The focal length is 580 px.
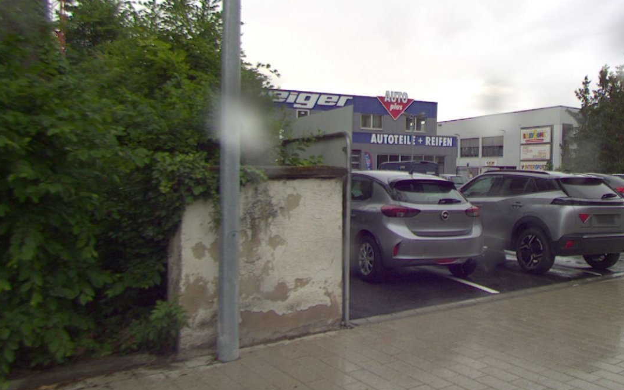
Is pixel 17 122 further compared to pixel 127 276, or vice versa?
pixel 127 276

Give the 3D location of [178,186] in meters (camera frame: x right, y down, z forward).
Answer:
(-0.98, -0.06, 4.54)

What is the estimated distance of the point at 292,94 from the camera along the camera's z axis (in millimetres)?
54345

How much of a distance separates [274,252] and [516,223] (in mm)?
5207

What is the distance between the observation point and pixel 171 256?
4.75 m

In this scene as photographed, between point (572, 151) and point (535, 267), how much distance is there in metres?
71.7

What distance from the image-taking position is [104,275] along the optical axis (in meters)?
5.03

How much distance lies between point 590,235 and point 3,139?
7.30 meters

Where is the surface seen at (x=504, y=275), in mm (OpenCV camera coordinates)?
(2741, 1116, 8029)

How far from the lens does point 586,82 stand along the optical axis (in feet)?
201

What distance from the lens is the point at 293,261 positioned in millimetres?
5093

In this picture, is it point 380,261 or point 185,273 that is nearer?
point 185,273

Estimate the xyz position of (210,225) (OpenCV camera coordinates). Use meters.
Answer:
(-0.76, 0.23, 4.68)

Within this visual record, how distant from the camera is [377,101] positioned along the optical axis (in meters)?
57.2

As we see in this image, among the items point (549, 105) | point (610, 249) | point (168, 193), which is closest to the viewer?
point (168, 193)

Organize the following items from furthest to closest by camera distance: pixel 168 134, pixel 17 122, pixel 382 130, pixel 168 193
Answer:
pixel 382 130 > pixel 168 134 > pixel 168 193 > pixel 17 122

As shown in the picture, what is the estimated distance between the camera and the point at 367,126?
5713cm

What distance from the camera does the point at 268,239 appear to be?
16.2 feet

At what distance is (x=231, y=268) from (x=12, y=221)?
4.70 ft

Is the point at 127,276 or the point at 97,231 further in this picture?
the point at 97,231

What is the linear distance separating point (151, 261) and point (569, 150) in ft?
216

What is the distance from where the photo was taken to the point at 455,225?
744 centimetres

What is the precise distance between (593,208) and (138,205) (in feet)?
20.5
